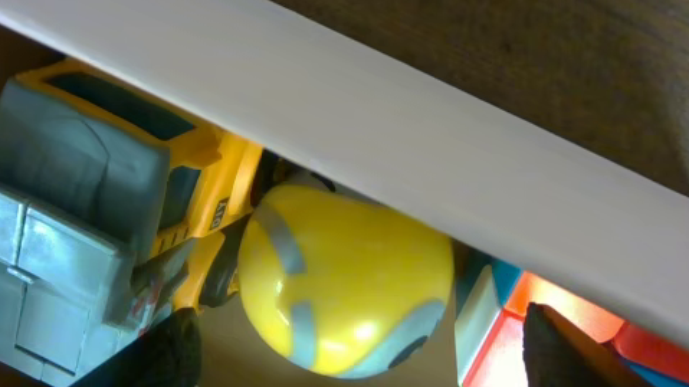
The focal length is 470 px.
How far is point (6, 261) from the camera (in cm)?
9.4
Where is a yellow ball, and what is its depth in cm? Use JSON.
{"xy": [345, 266], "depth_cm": 10.4}
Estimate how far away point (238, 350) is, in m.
0.186
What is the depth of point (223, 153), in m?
0.109
